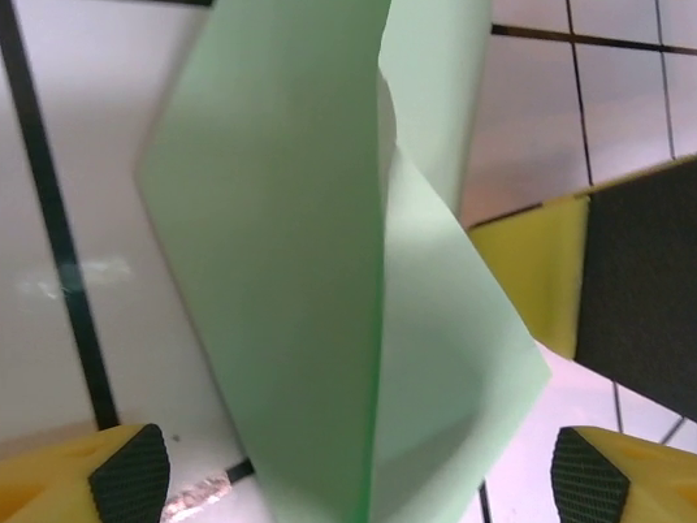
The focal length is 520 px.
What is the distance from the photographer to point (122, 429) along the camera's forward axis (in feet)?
0.29

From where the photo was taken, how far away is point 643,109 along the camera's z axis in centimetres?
25.3

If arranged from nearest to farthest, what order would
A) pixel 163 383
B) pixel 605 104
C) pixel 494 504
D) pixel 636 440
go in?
1. pixel 636 440
2. pixel 163 383
3. pixel 494 504
4. pixel 605 104

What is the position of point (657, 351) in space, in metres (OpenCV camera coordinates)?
(0.061, 0.018, 0.101)

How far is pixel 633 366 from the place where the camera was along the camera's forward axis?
10.3 cm

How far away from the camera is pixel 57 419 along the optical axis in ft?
0.29

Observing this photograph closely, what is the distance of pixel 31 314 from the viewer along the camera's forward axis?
8.7cm

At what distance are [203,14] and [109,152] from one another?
0.120 ft

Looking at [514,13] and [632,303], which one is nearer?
[632,303]

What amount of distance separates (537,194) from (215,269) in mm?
131

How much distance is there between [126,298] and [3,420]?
0.091 ft

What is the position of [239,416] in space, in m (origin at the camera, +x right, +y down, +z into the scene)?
(-0.023, 0.033, 0.110)

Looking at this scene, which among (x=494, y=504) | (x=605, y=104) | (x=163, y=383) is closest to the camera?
(x=163, y=383)

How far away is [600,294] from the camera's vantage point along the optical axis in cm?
10.5

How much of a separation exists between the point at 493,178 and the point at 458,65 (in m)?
0.04

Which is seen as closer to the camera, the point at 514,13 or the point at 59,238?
the point at 59,238

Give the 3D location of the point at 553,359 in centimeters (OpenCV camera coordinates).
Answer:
(7.8, 3.7, 19.4)

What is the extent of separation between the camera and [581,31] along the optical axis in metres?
0.21

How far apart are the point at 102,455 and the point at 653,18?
311mm

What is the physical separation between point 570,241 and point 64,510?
9.8 cm

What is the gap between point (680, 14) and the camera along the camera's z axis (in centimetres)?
28.9

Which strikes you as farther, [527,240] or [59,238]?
[527,240]

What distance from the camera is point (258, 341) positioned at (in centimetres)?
10.9
